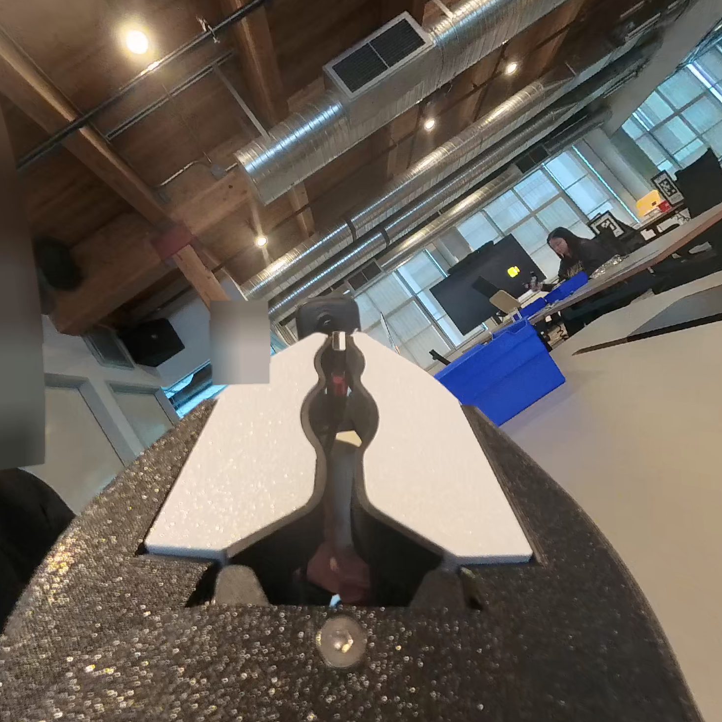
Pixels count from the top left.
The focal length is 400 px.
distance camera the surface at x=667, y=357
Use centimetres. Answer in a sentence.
That's 41 cm.
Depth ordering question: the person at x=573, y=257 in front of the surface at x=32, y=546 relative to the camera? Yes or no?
No.
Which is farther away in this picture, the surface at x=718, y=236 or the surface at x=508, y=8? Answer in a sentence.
The surface at x=508, y=8 is the more distant one.
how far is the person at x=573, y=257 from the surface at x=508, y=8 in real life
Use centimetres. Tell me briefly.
194 cm or so.
